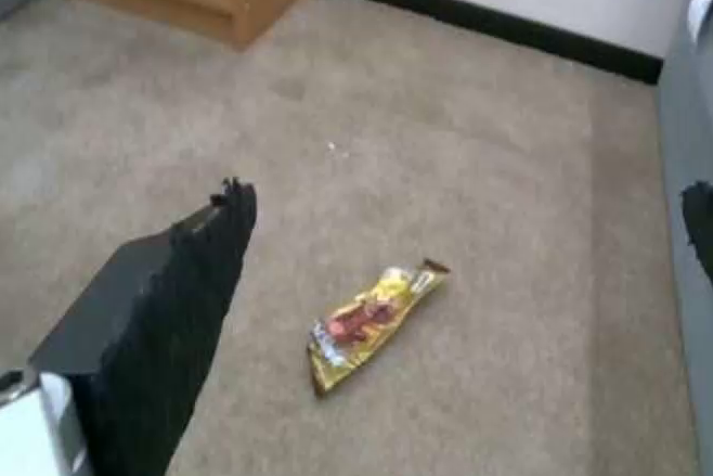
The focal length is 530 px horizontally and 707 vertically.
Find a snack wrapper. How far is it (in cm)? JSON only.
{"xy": [359, 329], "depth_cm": 62.3}
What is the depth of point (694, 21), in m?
0.768
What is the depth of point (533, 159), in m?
0.918
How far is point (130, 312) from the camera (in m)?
0.078
